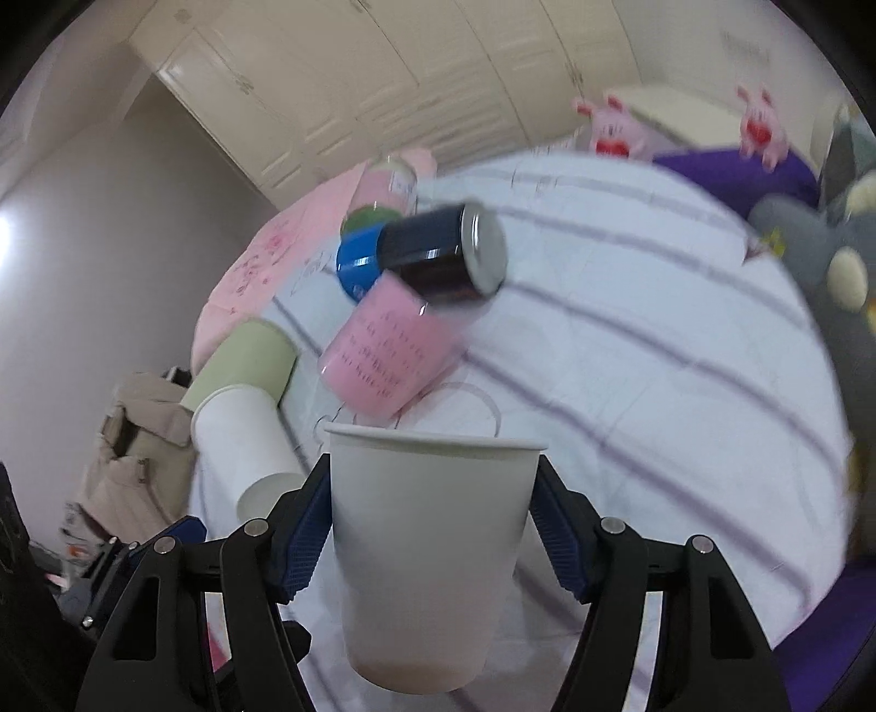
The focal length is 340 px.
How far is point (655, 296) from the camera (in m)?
0.156
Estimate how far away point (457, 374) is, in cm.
19.6
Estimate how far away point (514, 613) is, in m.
0.112
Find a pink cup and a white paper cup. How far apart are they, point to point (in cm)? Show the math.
Pink cup: pixel (390, 349), depth ~ 17.0 cm
White paper cup: pixel (427, 512), depth ~ 8.3 cm
Offset across the image ~ 5.3 cm
Depth offset = 17.0 - 8.3 = 8.7 cm
Total distance = sqrt(offset across the image**2 + depth offset**2) = sqrt(5.3**2 + 8.7**2) = 10.2 cm
